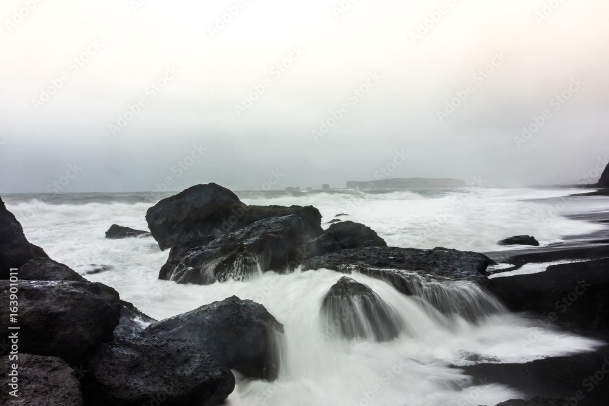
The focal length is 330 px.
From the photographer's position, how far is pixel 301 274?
8.22 meters

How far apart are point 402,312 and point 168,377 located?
13.3 feet

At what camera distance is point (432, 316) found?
20.1ft

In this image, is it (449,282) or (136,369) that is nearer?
(136,369)

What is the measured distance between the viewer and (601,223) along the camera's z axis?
1416 centimetres

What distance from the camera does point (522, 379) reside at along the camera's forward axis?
4.28 m

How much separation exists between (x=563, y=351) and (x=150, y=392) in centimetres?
554

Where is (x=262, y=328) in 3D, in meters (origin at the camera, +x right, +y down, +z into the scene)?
(-0.64, 1.89, 5.02)

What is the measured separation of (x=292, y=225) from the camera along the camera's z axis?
1023cm

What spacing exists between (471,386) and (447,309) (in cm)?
209

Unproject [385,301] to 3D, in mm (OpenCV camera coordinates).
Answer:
(1496, 1815, 6121)

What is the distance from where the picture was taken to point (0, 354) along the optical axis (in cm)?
319

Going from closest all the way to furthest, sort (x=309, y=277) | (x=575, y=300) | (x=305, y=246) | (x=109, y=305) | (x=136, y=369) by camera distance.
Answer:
(x=136, y=369)
(x=109, y=305)
(x=575, y=300)
(x=309, y=277)
(x=305, y=246)

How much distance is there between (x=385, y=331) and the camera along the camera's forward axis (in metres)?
5.67

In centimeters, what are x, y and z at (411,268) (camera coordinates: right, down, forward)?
(251, 152, 776)

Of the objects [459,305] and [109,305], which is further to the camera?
[459,305]

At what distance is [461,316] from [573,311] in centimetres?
188

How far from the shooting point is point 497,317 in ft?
20.1

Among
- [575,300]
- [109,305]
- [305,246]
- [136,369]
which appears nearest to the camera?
[136,369]

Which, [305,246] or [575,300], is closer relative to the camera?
[575,300]

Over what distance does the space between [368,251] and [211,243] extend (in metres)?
4.60

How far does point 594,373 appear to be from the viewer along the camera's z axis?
428 cm

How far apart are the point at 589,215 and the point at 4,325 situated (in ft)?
74.4
